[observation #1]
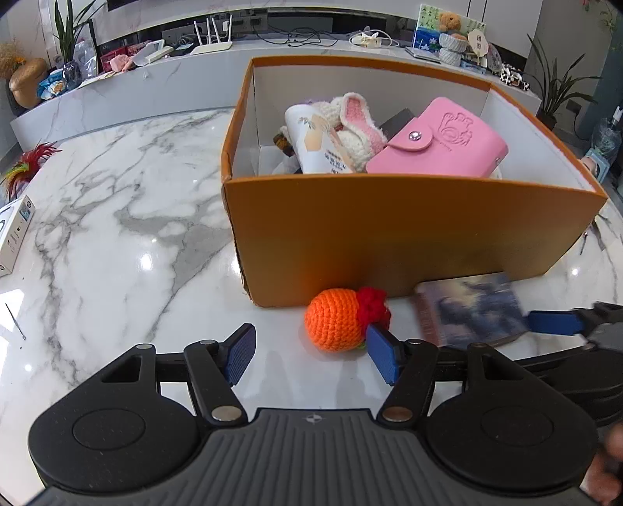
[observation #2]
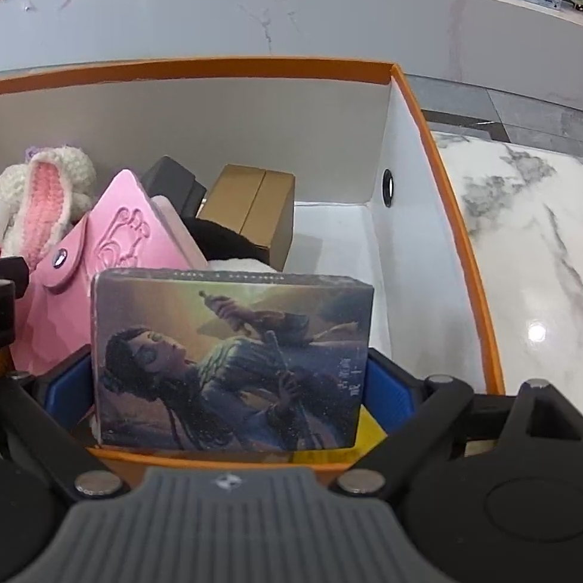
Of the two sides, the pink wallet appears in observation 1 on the right.
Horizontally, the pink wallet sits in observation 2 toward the left.
